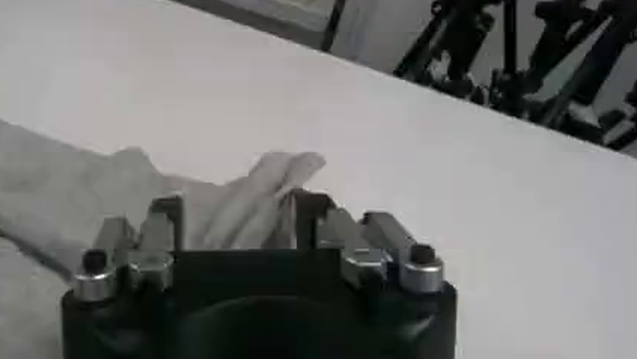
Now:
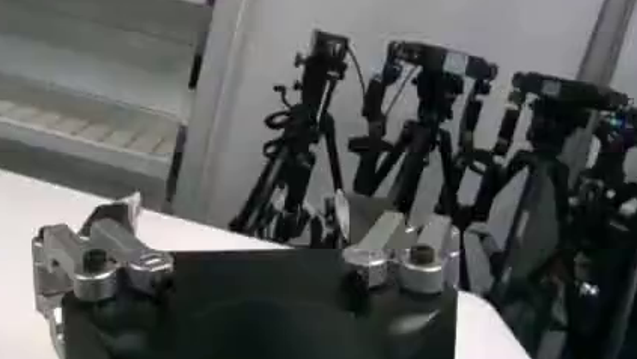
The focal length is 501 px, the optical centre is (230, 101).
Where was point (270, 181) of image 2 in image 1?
[433, 43]
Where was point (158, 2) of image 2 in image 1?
out of view
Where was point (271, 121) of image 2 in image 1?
out of view
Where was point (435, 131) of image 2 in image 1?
out of view
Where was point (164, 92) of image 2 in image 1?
out of view
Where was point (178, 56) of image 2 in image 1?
out of view
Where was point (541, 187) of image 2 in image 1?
out of view
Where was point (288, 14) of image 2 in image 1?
out of view
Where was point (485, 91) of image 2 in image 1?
out of view
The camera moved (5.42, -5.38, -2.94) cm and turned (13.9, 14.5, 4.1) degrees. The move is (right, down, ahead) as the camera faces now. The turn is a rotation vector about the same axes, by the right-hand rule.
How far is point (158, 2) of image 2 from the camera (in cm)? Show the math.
In image 1: out of view, so can't triangulate
Depth ≈ 135.3 cm
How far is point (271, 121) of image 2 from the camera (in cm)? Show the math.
In image 1: out of view, so can't triangulate
Depth ≈ 127.9 cm
